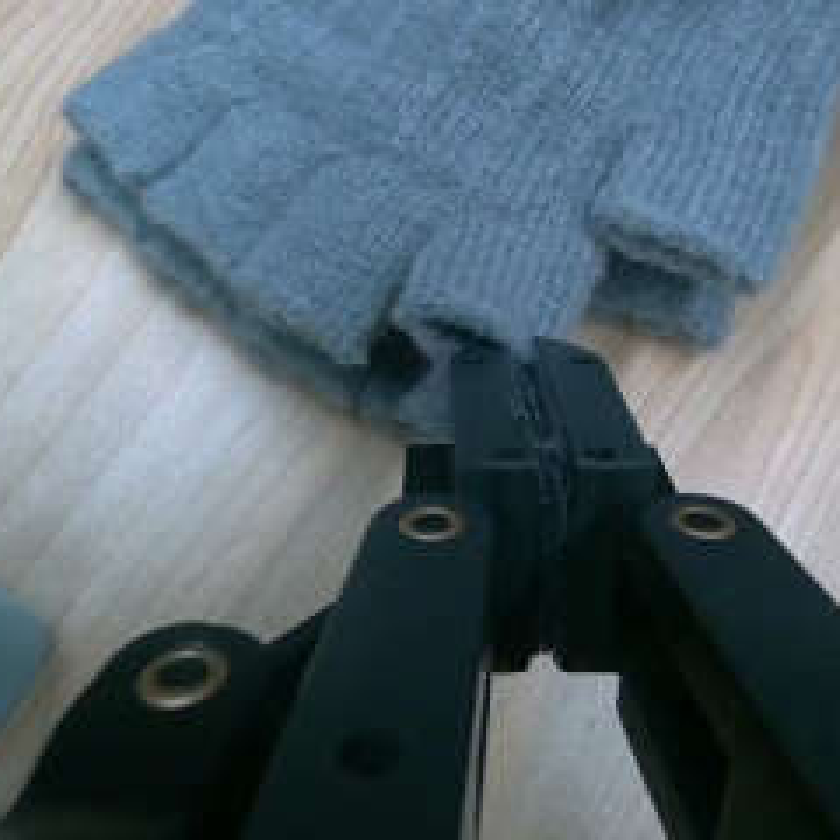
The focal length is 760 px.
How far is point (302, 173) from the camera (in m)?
0.131
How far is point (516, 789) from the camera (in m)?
0.113
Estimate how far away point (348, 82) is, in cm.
13.9
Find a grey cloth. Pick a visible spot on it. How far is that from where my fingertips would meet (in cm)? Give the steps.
Where the fingertips would meet: at (502, 387), depth ≈ 10.8 cm
Grey cloth: at (414, 176), depth ≈ 13.0 cm
Forward = object depth - fingertip depth = 13.0 - 10.8 = 2.2 cm
Right of the fingertips ≈ -1.4 cm
Down from the fingertips ≈ -3.7 cm
Total distance = √(forward² + right² + down²) = √(2.2² + (-1.4)² + (-3.7)²) = 4.5 cm
